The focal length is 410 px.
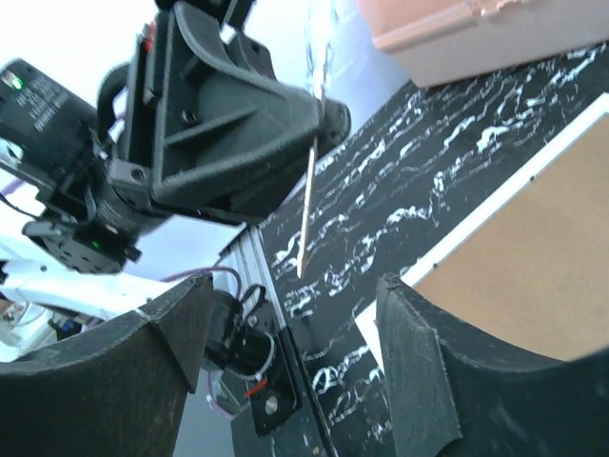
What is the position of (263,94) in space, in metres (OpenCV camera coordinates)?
(-0.015, -0.050, 0.154)

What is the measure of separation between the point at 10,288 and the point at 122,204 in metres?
0.296

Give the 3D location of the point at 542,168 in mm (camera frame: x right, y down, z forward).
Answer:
(238, -59, 405)

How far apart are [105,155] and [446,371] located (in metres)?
0.242

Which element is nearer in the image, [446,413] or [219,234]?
[446,413]

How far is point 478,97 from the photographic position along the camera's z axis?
563 millimetres

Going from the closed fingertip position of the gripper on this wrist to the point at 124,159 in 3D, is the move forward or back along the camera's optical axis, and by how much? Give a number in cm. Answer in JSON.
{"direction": "forward", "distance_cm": 3.7}

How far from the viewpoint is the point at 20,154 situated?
230 millimetres

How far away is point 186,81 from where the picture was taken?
19.3cm

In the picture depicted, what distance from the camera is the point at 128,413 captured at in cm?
8.2

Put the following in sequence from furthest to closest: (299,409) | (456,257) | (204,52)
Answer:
1. (299,409)
2. (456,257)
3. (204,52)

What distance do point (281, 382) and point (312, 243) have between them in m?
0.217

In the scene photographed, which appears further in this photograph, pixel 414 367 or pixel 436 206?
pixel 436 206

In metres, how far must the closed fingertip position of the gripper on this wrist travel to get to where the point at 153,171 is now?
0.080

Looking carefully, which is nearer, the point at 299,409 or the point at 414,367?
the point at 414,367

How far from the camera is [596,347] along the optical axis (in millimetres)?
289

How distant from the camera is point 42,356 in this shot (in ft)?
0.247

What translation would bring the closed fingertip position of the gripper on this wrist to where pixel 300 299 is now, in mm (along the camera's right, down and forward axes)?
(-1, 82, 437)

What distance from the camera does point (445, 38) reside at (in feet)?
1.761

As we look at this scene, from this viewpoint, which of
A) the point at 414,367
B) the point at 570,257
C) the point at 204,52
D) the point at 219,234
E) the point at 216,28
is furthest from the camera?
the point at 219,234

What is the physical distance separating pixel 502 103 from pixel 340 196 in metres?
0.265

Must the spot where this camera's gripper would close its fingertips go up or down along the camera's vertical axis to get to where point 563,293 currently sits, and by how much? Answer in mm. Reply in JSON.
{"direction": "down", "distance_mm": 34}

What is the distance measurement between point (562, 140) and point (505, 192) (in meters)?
0.074

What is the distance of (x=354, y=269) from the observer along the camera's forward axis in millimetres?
542

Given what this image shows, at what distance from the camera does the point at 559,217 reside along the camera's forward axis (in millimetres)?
365

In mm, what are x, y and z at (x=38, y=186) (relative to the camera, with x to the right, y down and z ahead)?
(-170, -27, 265)

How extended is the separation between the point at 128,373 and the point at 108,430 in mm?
11
